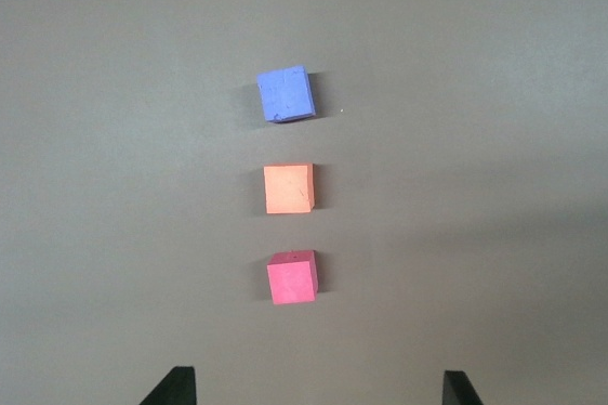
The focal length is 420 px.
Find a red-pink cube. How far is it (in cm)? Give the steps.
Location: (291, 277)
Opposite edges: (289, 251), (295, 303)
Size in pixels = sqrt((295 - 289)**2 + (303 - 251)**2) = 52 px
Physical size ~ 7.7 cm
Distance from the camera = focal length * physical size / size in pixels = 420 * 7.7 / 52 = 62.2 cm
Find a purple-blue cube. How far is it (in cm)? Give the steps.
Location: (286, 92)
Opposite edges: (280, 69), (291, 120)
Size in pixels = sqrt((291 - 280)**2 + (120 - 69)**2) = 52 px
Physical size ~ 6.3 cm
Distance from the camera = focal length * physical size / size in pixels = 420 * 6.3 / 52 = 50.9 cm
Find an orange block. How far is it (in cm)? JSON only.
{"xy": [290, 187], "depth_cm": 55.7}
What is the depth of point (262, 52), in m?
0.57
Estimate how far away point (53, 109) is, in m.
0.59
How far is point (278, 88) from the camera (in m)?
0.53
